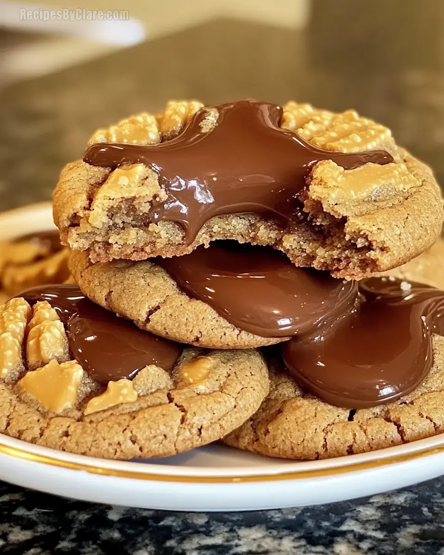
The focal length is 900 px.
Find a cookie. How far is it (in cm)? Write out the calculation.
Position in the image: (216, 294)
Edges: (77, 281), (354, 301)
Apparent size = sqrt((354 - 77)^2 + (301 - 281)^2) = 278 px
Physical size: about 5.6 cm
Distance from the camera = focal length * physical size / apparent size = 900 * 5.6 / 278 = 18.1 cm
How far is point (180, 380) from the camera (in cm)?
18.0
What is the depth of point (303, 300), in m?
0.18
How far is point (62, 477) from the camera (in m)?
0.16
